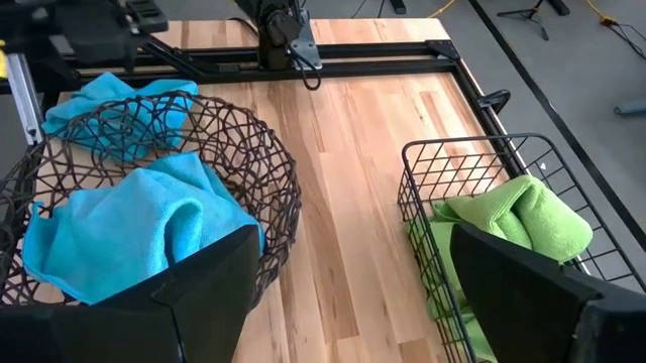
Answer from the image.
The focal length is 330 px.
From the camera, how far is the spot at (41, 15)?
approx. 354 mm
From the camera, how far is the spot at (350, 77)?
approx. 653 mm
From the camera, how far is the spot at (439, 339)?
approx. 414 mm
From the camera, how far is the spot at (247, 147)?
approx. 489 mm
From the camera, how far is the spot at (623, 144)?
approx. 1948 mm
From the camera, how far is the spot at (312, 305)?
approx. 419 mm
